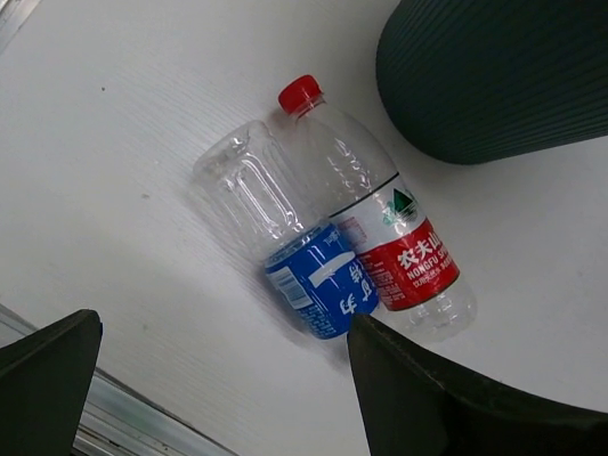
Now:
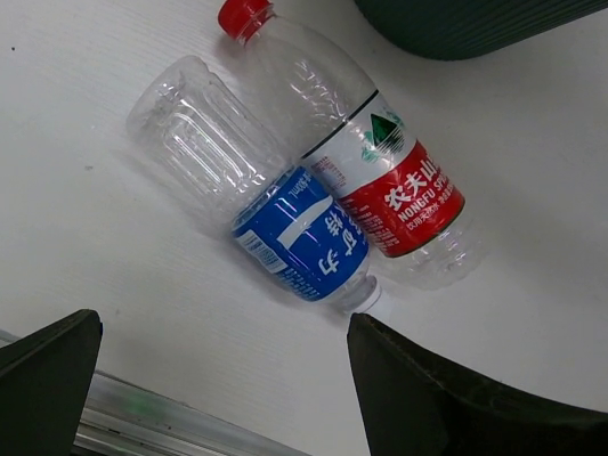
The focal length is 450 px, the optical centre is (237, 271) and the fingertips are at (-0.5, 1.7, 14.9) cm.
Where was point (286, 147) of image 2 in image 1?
[321, 206]
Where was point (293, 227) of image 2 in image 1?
[320, 271]
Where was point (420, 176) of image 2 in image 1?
[427, 244]
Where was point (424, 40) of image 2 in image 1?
[435, 145]
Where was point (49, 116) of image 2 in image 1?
[121, 148]
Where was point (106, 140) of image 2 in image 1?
[165, 176]
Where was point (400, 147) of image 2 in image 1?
[414, 218]
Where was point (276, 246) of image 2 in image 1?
[306, 284]
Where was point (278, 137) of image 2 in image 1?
[315, 197]
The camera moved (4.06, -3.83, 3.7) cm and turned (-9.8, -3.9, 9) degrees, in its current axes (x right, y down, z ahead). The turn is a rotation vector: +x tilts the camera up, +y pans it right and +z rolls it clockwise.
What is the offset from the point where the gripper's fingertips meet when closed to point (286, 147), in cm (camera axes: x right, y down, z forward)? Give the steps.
Match in image 1: (321, 206)
Lens distortion: small
Without the rotation = (321, 206) rotated by (9.8, 3.9, -9) degrees = (339, 107)
Parallax in x = 339 − 286 = 53 px
Pixels from centre = 339 − 237 = 102 px
Depth = (focal length × move right − pixels from centre × move ahead) / parallax = (450 × 4.06 − 102 × 3.7) / 53 = (1827 − 377.4) / 53 = 1449.6 / 53 = 27.4 cm
Right of the camera = (x − centre x) × depth / focal length = (286 − 237) × 27.4 / 450 = 3.0 cm
Down from the camera = (y − centre y) × depth / focal length = (147 − 271) × 27.4 / 450 = -7.6 cm
Offset = (right, down, depth) − fingertips = (3.0, -7.6, 27.4) − (-0.5, 1.7, 14.9) = (3.5, -9.3, 12.5) cm
Is that point where the fingertips would close? no
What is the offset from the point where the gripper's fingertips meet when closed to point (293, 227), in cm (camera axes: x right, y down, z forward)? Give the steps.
Match in image 1: (320, 271)
Lens distortion: small
Without the rotation = (320, 271) rotated by (9.8, 3.9, -9) degrees = (347, 177)
Parallax in x = 347 − 293 = 54 px
Pixels from centre = 347 − 237 = 110 px
Depth = (focal length × move right − pixels from centre × move ahead) / parallax = (450 × 4.06 − 110 × 3.7) / 54 = (1827 − 407) / 54 = 1420 / 54 = 26.3 cm
Right of the camera = (x − centre x) × depth / focal length = (293 − 237) × 26.3 / 450 = 3.3 cm
Down from the camera = (y − centre y) × depth / focal length = (227 − 271) × 26.3 / 450 = -2.6 cm
Offset = (right, down, depth) − fingertips = (3.3, -2.6, 26.3) − (-0.5, 1.7, 14.9) = (3.8, -4.3, 11.4) cm
Is that point where the fingertips would close? no
